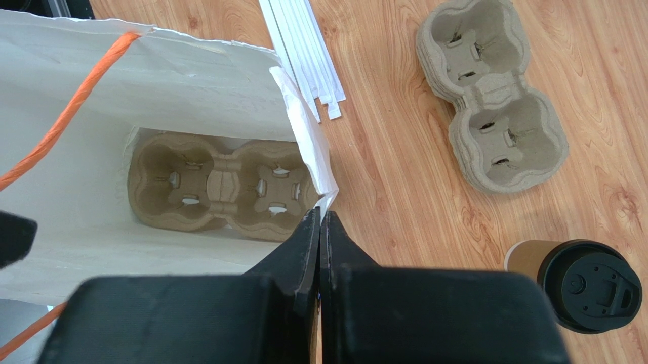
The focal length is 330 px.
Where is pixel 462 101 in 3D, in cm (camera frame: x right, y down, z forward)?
(15.1, -8.4, 34.4)

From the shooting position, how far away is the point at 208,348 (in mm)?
30

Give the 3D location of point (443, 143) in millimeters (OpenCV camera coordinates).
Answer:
(154, -47, 407)

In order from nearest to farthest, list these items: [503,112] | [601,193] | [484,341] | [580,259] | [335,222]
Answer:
[484,341]
[335,222]
[580,259]
[503,112]
[601,193]

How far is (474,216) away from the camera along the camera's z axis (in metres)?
0.405

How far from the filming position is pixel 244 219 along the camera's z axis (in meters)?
0.371

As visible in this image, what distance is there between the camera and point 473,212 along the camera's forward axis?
40.5cm

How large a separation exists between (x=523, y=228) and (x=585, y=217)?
0.262ft

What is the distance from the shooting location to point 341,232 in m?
0.115

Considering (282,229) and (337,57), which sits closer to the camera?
(282,229)

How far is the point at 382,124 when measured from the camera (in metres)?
0.408

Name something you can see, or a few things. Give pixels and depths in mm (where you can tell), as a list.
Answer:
- moulded pulp cup carrier (220,185): 365 mm
- paper bag (197,83)
- wooden table (396,174): 406 mm
- takeout coffee (582,284): 302 mm

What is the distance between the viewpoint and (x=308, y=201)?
1.261ft

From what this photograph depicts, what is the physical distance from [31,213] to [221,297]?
0.328 m

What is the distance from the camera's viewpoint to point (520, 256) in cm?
37.0

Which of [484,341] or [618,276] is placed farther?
[618,276]

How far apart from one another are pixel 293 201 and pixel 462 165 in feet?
0.644

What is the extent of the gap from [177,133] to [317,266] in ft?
1.059
